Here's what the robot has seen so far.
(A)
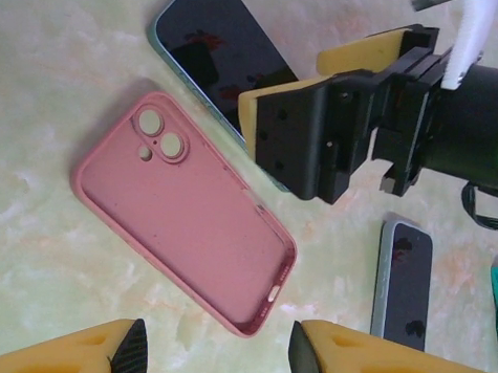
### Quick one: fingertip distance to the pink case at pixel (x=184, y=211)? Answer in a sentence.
The straight-line distance between the gripper tips and the pink case at pixel (x=184, y=211) is 0.145 m.

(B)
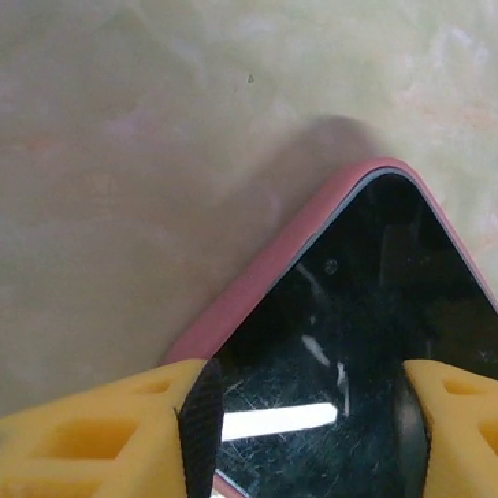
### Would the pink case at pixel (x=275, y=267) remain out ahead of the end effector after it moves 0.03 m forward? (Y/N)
N.

